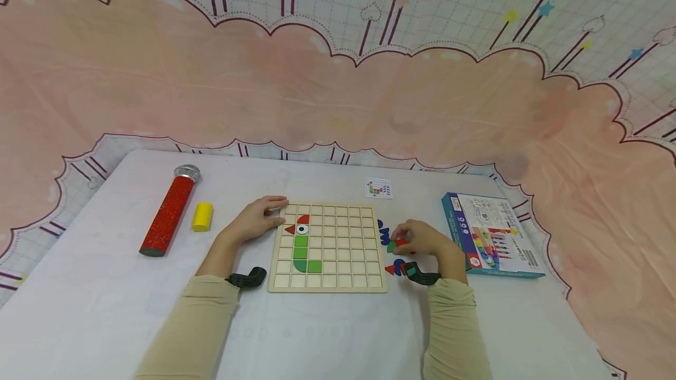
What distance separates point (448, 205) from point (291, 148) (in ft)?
1.401

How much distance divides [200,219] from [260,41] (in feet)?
1.243

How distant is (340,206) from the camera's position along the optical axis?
60.4cm

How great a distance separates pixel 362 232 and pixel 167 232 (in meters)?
0.386

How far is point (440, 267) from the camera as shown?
0.448 meters

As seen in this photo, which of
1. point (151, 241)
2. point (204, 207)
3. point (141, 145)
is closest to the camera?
point (151, 241)

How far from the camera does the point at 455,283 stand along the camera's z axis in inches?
16.37

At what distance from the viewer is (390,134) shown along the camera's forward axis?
0.622 metres

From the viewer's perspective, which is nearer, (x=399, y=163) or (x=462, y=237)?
(x=462, y=237)

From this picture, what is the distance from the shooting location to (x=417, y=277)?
435mm

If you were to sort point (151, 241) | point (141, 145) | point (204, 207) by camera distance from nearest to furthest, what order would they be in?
point (151, 241), point (204, 207), point (141, 145)

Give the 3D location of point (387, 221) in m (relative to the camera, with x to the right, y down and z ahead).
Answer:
(0.101, 0.082, 0.599)

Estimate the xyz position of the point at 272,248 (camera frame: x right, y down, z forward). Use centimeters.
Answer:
(-14.5, 12.8, 50.6)

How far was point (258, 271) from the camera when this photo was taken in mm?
453

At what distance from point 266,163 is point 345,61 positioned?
35.0 centimetres

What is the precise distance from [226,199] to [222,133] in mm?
173

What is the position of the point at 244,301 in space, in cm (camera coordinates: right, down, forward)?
(-17.4, 21.4, 44.0)

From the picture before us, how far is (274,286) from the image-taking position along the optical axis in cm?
45.9

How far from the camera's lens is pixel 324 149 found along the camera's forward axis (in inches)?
25.87

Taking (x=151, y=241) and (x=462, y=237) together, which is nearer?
(x=151, y=241)

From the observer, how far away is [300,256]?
504 millimetres

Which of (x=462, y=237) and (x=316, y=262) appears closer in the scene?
(x=316, y=262)

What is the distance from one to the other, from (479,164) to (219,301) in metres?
0.724
